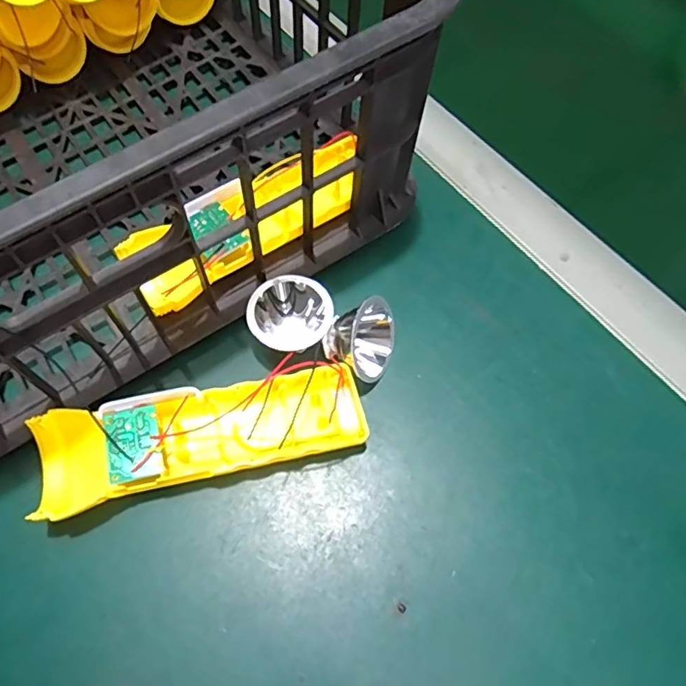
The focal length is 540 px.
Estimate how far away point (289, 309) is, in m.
0.287
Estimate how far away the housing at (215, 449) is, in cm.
27.5
